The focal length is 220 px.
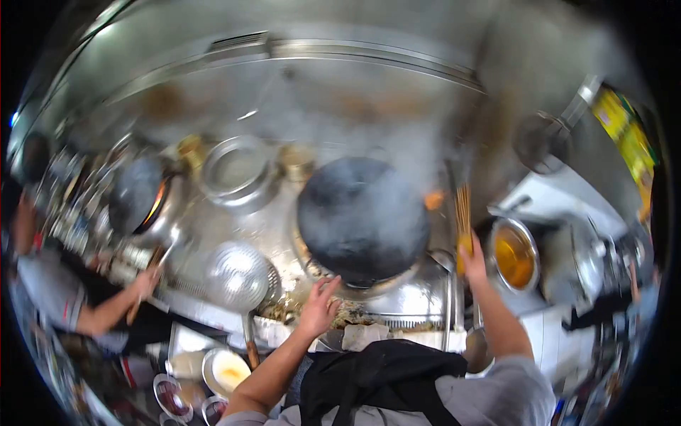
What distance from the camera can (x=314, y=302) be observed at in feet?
1.56

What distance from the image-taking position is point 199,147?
912 mm

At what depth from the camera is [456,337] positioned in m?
0.64

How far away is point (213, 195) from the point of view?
2.848 ft

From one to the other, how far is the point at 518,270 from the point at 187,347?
1.34 m

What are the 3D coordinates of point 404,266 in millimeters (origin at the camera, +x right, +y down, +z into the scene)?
(213, 156, 639)

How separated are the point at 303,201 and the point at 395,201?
0.28m

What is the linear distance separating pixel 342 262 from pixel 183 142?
106.9 cm

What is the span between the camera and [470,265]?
0.49 meters

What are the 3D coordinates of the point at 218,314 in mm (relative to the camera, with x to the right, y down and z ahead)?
(-432, 361, 656)

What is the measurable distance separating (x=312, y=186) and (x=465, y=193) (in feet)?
1.59

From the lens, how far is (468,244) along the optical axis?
1.716 feet

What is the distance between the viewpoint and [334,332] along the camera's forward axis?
0.65 m

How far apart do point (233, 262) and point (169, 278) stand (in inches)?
15.10

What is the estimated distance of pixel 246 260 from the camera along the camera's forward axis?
746mm

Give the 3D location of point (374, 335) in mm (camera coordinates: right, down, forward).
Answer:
(124, 388, 623)

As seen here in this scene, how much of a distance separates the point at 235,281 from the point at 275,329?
0.756ft

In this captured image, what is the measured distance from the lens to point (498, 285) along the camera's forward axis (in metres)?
0.56
